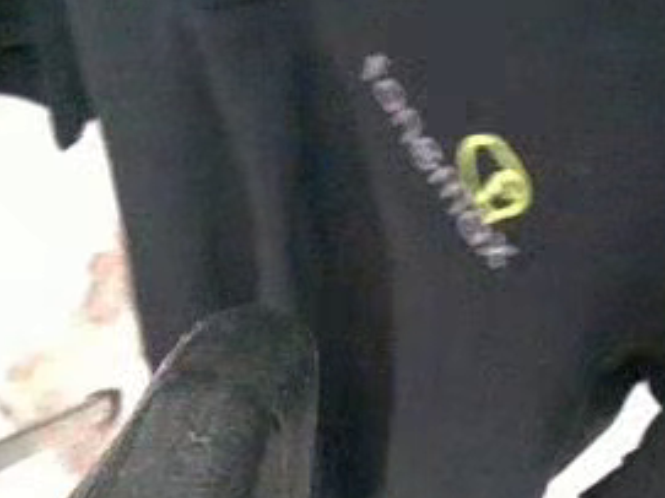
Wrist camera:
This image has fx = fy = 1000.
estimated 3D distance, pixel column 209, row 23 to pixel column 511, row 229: 11 cm
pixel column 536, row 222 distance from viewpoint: 26 cm
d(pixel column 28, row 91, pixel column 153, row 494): 55 cm
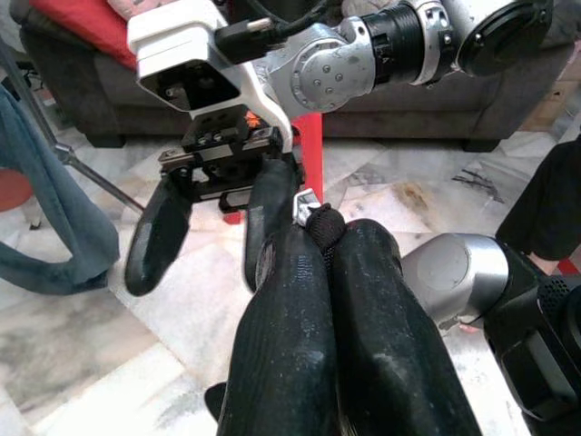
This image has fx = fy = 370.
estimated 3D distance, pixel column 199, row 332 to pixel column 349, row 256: 98 cm
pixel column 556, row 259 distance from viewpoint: 88 cm
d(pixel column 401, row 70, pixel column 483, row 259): 18 cm
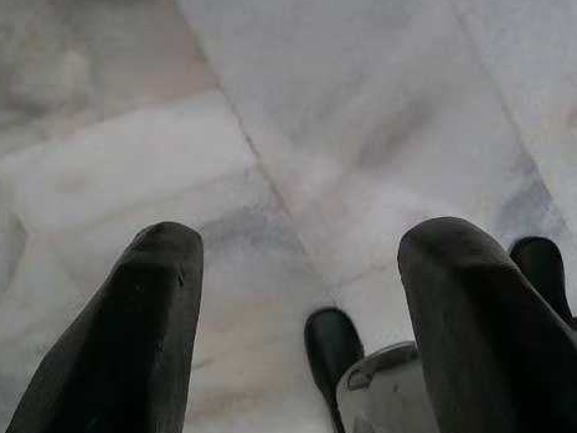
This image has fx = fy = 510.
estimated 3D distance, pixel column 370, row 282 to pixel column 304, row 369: 14 cm
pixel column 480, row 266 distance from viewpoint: 8 cm
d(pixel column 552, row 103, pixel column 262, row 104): 38 cm
